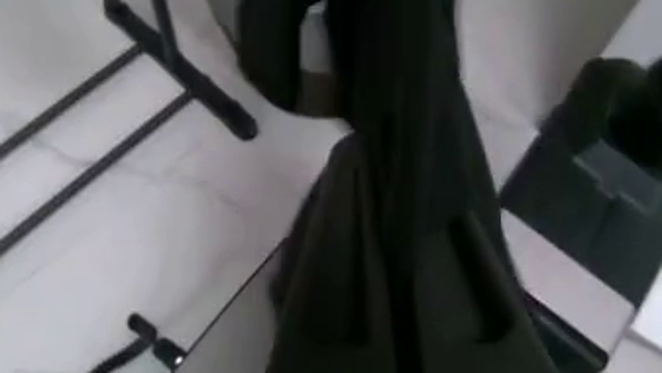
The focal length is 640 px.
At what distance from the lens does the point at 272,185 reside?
1084 millimetres

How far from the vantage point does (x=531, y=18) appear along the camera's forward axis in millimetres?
1270

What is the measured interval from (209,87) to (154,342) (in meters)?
0.44

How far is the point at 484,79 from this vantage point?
1.20m

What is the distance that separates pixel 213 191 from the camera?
1.07 meters

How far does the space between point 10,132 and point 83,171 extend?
0.514 ft

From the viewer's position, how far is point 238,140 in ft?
3.65

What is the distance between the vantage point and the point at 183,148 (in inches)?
43.36

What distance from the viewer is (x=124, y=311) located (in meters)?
0.98

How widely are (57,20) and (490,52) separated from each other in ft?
2.73

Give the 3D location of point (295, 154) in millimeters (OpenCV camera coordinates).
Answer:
(-60, -58, 1111)

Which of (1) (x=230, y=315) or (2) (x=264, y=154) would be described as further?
(2) (x=264, y=154)

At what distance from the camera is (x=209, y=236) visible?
104.0 cm

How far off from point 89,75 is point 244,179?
0.36 metres

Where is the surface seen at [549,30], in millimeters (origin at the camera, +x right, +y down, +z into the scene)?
(436, -313, 1263)

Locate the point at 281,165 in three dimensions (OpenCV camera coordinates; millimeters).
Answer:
(-84, -37, 1100)

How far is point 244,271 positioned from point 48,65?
0.54 metres

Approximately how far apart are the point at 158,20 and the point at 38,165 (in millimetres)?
322

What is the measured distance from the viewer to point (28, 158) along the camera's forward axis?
1075mm
